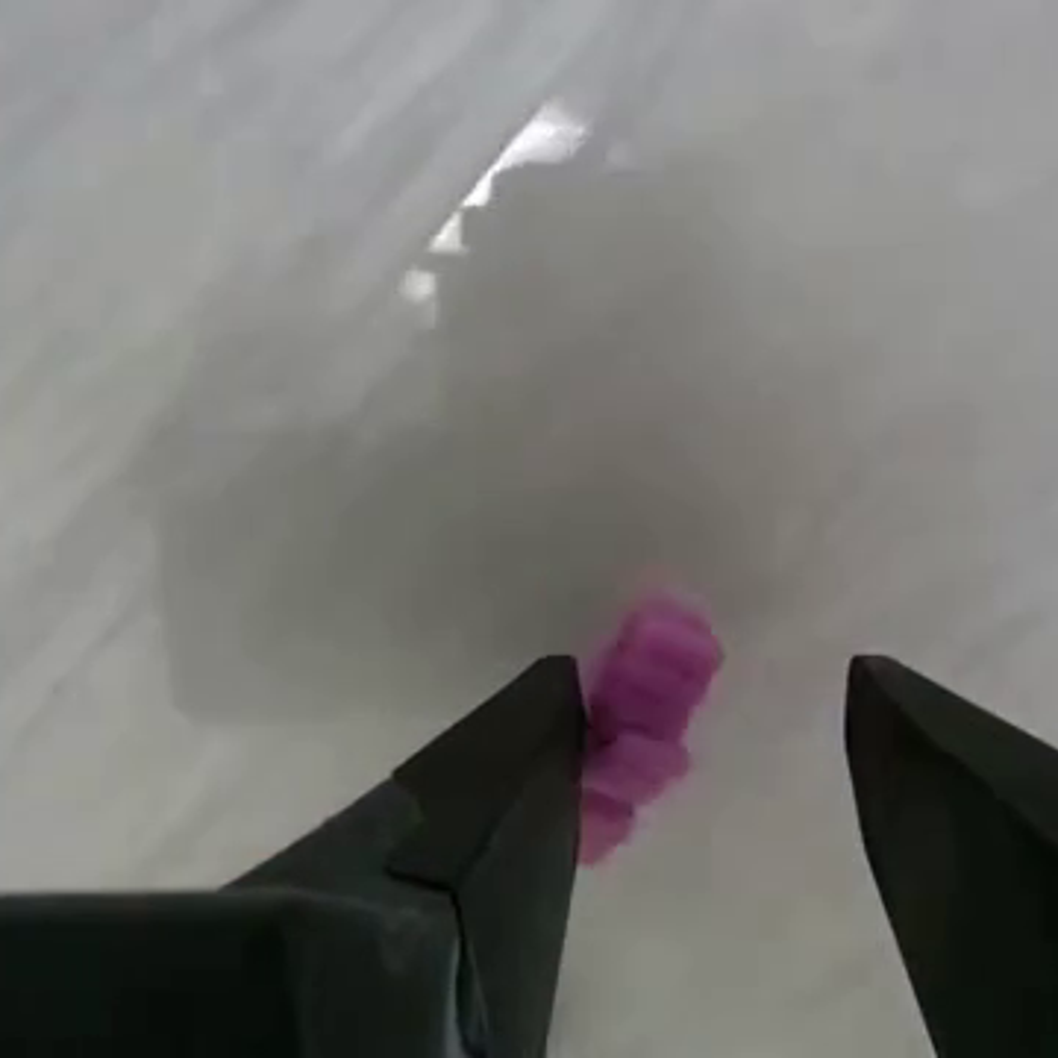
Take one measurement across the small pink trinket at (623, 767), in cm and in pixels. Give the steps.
Real span ≈ 3.3 cm
Endpoints: (595, 862), (673, 600)
Apparent span = √((673 − 595)² + (862 − 600)²) = 273 px
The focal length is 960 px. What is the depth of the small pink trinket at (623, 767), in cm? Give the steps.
Depth = focal length × real span ÷ apparent span = 960 × 3.3 ÷ 273 = 11.6 cm
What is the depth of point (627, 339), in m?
0.116
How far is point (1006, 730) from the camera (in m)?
0.085
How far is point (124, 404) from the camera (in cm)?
11.1
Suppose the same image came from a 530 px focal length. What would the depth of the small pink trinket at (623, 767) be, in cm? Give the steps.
Depth = focal length × real span ÷ apparent span = 530 × 3.3 ÷ 273 = 6.4 cm
